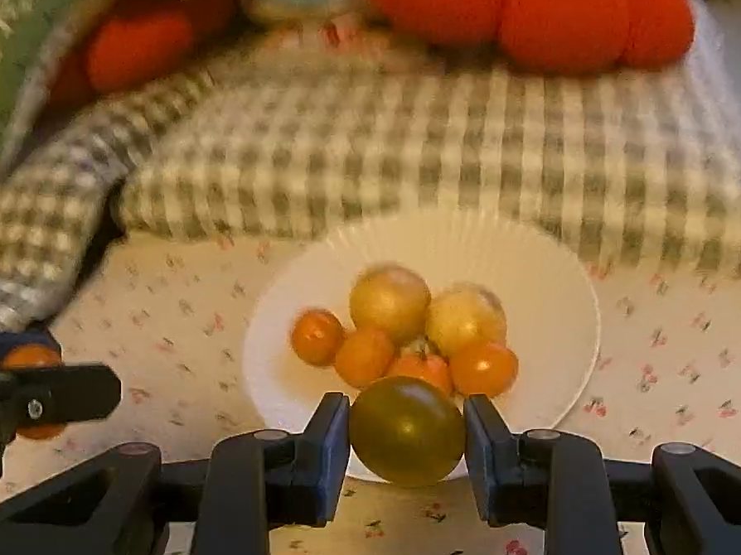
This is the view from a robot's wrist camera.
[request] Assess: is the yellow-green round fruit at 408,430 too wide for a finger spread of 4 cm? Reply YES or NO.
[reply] NO.
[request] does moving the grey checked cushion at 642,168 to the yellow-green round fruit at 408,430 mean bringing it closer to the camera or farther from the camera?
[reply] Closer.
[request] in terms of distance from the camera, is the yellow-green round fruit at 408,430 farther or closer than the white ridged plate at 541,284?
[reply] Closer.
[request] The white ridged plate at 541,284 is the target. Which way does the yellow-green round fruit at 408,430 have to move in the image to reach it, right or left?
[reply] Right.
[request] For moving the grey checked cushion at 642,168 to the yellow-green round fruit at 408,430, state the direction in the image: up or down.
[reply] Down.
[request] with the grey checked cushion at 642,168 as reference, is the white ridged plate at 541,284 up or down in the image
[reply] Down.
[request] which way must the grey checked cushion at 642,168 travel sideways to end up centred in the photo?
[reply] Left.
